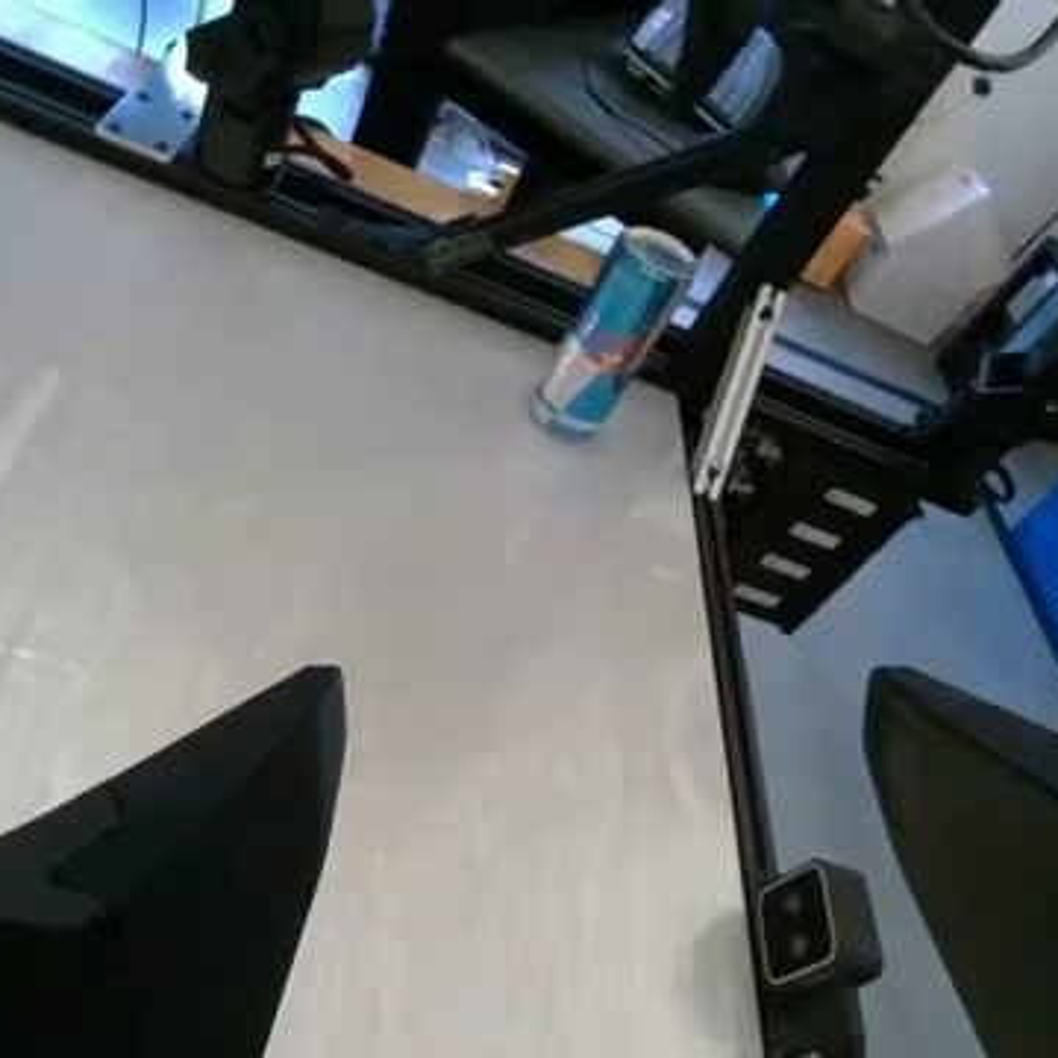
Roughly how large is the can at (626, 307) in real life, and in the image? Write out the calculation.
Actual size: about 14.2 cm
Edges: (553, 433), (669, 235)
Size in the image = sqrt((669 - 553)^2 + (433 - 235)^2) = 229 px
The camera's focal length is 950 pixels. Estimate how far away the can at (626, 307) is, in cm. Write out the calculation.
Distance = focal length * actual size / size in the image = 950 * 14.2 / 229 = 58.9 cm
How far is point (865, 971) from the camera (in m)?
0.39
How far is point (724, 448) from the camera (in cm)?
66.6
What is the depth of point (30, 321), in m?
0.50
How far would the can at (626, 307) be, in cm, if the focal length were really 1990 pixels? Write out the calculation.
Distance = focal length * actual size / size in the image = 1990 * 14.2 / 229 = 123.4 cm
